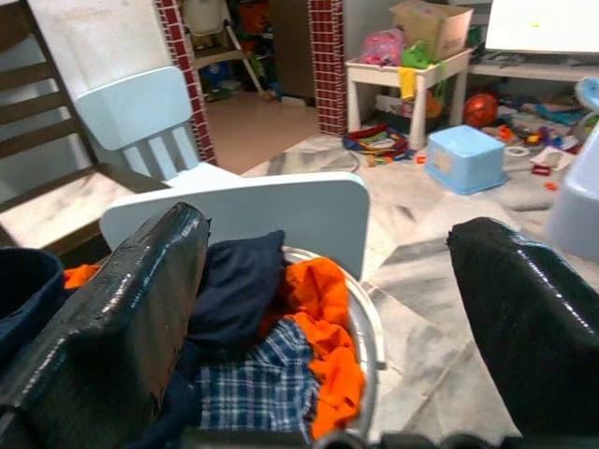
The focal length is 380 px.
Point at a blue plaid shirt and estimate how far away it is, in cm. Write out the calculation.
Pixel: (265, 392)
Endpoints: (201, 368), (318, 383)
Size in pixels = √((318 − 201)² + (383 − 368)²) = 118 px
Actual size ≈ 10.9 cm
Distance = focal length × actual size / size in pixels = 380 × 10.9 / 118 = 35.1 cm
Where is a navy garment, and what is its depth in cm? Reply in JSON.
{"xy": [25, 315], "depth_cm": 26.1}
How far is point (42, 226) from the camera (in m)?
0.899
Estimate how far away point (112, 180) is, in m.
1.057
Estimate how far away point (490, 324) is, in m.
0.082
